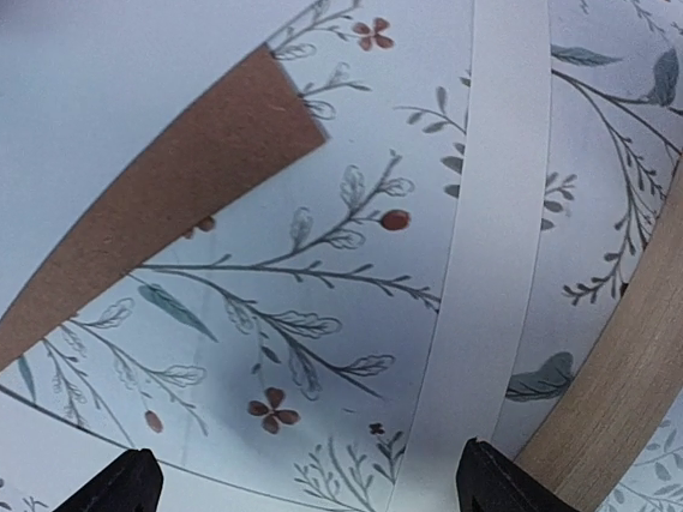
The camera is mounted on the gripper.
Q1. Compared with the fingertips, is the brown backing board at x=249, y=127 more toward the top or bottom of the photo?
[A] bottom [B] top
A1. B

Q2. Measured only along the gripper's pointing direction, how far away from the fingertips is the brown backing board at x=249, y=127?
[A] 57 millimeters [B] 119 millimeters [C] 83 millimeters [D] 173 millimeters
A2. A

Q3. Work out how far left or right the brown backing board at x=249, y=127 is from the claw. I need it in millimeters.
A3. left by 16 millimeters

